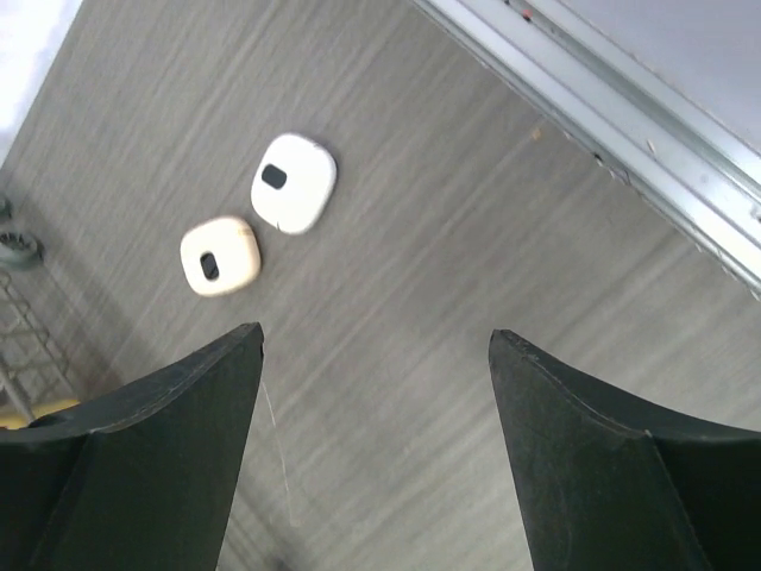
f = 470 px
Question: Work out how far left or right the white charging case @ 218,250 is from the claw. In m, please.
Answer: Left by 0.097 m.

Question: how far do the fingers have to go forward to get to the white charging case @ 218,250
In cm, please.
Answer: 11.4 cm.

